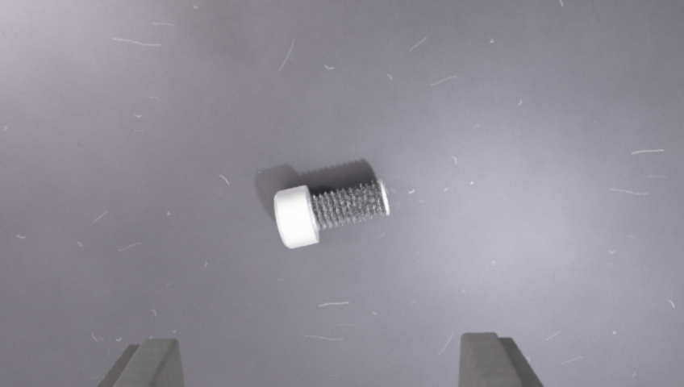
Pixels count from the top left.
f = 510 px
The estimated depth of the bolt at 323,211 from the camera is twenty-one centimetres.
The estimated depth of the point at 291,346 from the camera is twenty-five centimetres.
The estimated depth of the point at 677,231 from the camera is twenty-four centimetres.
The estimated depth of the point at 165,236 from the camera is twenty-three centimetres.
